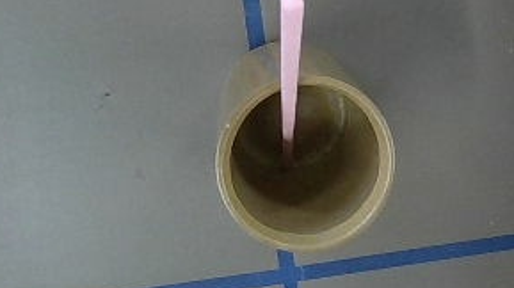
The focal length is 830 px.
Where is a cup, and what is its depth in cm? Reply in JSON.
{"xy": [308, 205], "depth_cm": 42.5}
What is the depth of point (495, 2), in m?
0.491
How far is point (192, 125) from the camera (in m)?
0.498
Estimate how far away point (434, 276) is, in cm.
52.0
